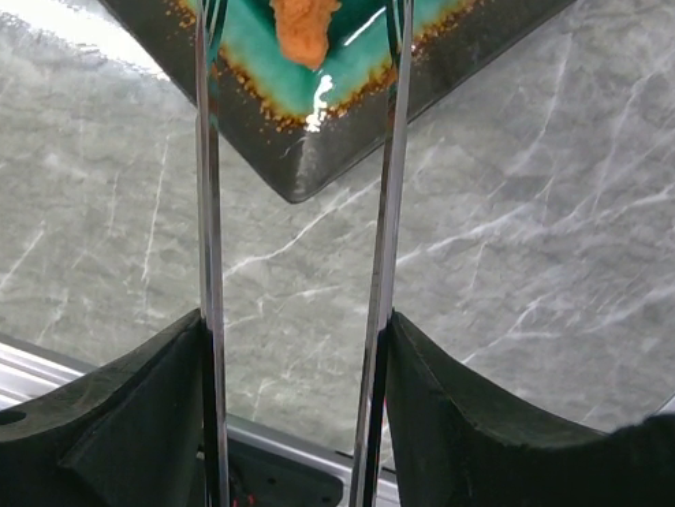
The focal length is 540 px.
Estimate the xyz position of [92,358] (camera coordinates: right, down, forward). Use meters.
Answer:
(-0.155, 0.067, 0.332)

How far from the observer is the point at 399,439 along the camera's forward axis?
11.4 centimetres

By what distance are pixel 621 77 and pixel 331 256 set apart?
0.513 ft

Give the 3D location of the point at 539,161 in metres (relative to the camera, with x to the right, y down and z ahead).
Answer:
(0.094, -0.043, 0.255)

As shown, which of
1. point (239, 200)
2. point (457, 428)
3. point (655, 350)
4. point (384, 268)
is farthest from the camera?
point (655, 350)

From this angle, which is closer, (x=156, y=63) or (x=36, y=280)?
(x=156, y=63)

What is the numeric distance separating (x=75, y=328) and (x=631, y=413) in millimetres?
342

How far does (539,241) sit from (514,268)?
19 mm

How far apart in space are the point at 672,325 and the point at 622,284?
4.1 centimetres

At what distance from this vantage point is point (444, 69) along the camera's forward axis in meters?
0.213

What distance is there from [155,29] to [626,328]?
28.0 centimetres

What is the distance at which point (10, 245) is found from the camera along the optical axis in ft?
0.966

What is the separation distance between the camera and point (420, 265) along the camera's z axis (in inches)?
11.28

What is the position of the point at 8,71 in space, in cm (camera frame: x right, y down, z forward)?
(-15.6, -8.7, 24.7)

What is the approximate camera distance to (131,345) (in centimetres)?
32.5

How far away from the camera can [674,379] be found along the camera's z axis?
31.4cm

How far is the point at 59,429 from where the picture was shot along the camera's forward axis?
0.215ft

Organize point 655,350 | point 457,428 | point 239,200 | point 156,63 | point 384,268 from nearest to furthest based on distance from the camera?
1. point 457,428
2. point 384,268
3. point 156,63
4. point 239,200
5. point 655,350

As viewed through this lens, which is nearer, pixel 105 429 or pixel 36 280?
pixel 105 429

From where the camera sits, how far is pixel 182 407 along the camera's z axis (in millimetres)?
113

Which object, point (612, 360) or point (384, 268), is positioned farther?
point (612, 360)

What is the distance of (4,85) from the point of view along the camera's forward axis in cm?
25.0

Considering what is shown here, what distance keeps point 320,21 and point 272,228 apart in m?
0.111
